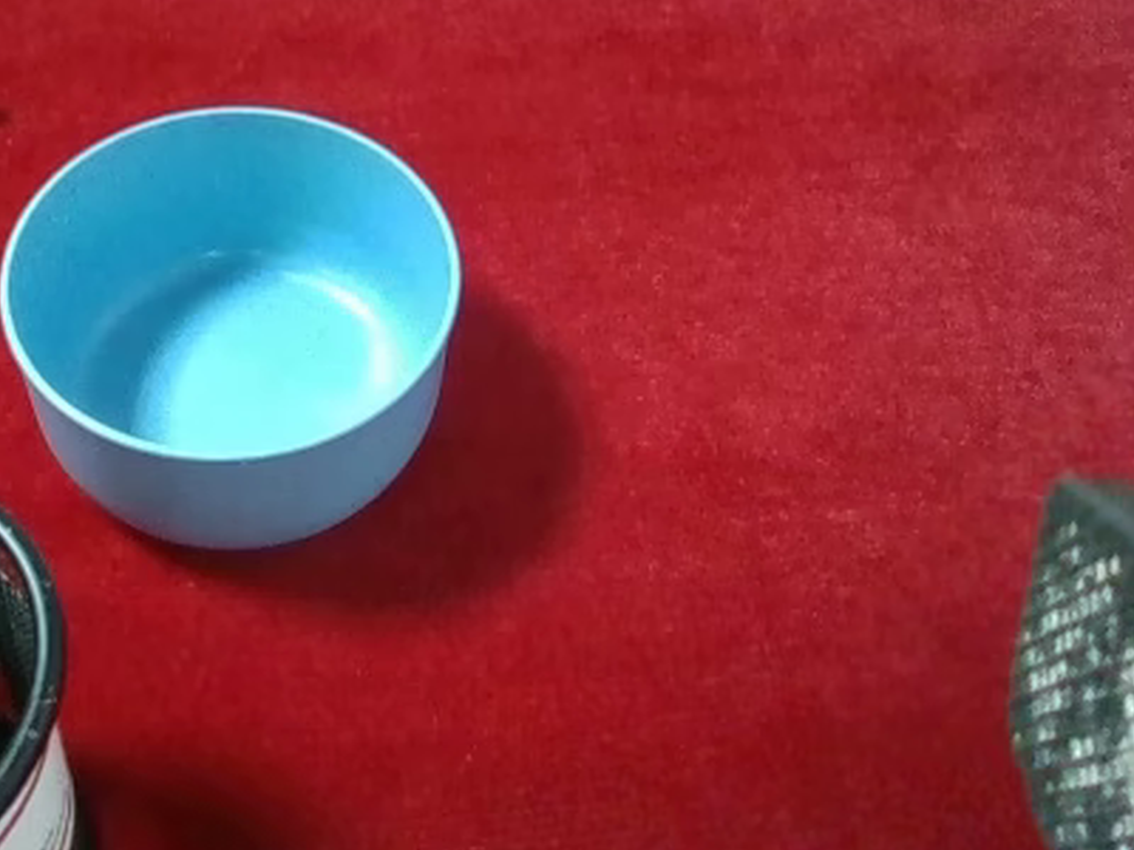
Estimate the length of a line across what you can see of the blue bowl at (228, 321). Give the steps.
True size ~ 11.7 cm
Edges: (229, 109), (229, 548)
Size in pixels = 548 - 109 = 439 px
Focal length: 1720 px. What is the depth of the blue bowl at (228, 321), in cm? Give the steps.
Distance = focal length * true size / size in pixels = 1720 * 11.7 / 439 = 45.8 cm
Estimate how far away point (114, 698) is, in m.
0.404
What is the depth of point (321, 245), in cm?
48.1
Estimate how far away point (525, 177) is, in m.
0.521
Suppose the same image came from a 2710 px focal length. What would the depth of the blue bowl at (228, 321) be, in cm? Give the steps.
Distance = focal length * true size / size in pixels = 2710 * 11.7 / 439 = 72.2 cm
